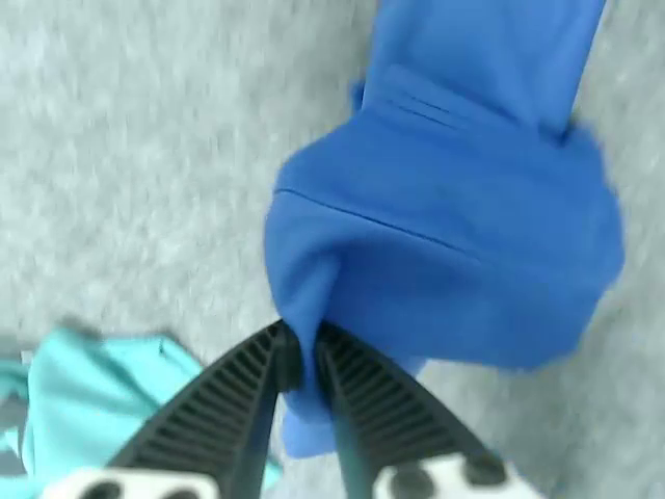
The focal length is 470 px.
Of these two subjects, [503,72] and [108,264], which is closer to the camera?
[503,72]

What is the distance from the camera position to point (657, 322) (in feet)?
0.772

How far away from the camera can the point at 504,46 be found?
0.190 m

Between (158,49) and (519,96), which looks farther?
(158,49)

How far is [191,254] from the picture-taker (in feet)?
0.876

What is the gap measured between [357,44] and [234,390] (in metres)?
0.197

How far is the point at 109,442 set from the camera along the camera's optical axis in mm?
257

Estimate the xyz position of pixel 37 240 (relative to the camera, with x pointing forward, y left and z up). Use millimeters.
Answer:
(280, 174, 6)

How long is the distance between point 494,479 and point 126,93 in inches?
10.40

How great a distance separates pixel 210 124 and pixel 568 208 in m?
0.182

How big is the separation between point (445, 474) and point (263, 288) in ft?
0.651

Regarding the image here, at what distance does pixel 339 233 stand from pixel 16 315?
0.836ft

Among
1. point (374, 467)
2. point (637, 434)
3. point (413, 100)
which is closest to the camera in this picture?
point (374, 467)

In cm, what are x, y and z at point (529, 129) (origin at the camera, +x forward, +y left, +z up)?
(19.3, -8.2, 5.0)

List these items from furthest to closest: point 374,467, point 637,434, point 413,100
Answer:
point 637,434 > point 413,100 > point 374,467

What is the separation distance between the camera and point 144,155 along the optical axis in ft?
0.865

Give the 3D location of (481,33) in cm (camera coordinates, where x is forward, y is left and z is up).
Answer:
(19.0, -6.1, 8.8)

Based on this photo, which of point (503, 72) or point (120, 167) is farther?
point (120, 167)

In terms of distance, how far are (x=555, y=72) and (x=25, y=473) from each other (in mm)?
337

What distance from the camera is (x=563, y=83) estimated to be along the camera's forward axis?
0.642 ft

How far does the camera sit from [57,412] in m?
0.251

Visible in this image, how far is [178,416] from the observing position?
0.091 m

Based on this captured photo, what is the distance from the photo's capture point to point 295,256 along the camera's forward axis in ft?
0.428
